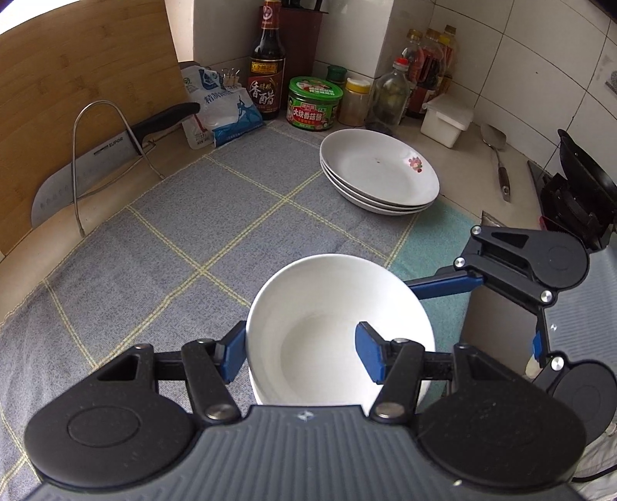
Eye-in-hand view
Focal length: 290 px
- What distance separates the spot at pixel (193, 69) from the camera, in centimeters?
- 37.3 cm
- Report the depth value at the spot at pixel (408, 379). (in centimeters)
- 7.1 cm
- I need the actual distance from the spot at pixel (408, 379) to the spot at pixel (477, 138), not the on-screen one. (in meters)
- 0.878 m
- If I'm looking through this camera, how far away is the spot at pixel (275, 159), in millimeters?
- 434 mm
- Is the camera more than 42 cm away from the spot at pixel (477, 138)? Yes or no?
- yes
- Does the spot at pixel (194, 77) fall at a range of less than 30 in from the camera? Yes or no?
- yes
